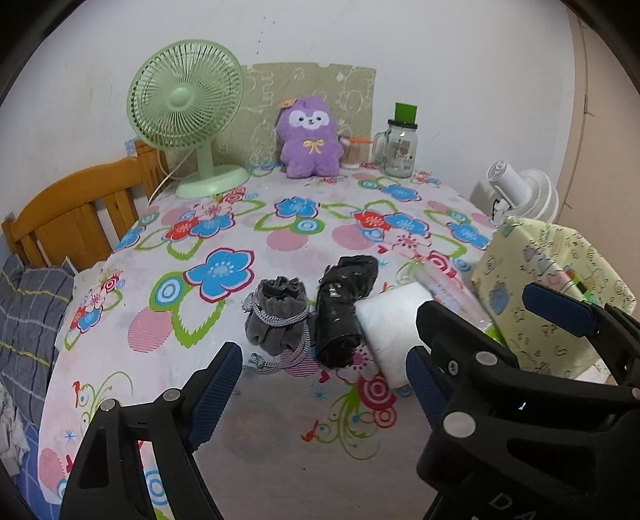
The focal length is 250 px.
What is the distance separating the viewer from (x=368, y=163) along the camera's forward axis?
2.039 ft

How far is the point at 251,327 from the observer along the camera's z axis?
17.2 centimetres

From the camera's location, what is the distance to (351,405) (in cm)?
15.9

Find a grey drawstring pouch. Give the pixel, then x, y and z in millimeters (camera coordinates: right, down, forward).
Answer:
[276,320], at (-31, 28, 162)

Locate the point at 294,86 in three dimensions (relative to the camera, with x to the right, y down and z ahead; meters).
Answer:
(-0.069, -0.478, 0.468)

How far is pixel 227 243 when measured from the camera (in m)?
0.308

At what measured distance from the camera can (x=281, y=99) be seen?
1.592ft

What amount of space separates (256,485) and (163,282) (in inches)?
9.29

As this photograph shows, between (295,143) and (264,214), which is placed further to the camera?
(295,143)

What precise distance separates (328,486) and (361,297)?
0.151 meters

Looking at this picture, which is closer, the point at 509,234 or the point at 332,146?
the point at 509,234

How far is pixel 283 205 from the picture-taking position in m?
0.393

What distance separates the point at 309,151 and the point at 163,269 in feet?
1.218

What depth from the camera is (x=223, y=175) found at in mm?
467

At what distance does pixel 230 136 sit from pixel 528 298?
66.4cm

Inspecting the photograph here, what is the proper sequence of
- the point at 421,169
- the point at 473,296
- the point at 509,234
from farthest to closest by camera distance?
the point at 421,169
the point at 473,296
the point at 509,234

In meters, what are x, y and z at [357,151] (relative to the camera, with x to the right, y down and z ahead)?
(0.086, -0.313, 0.539)

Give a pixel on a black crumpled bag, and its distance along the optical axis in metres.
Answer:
(344, 308), 0.179 metres

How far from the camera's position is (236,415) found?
0.148m
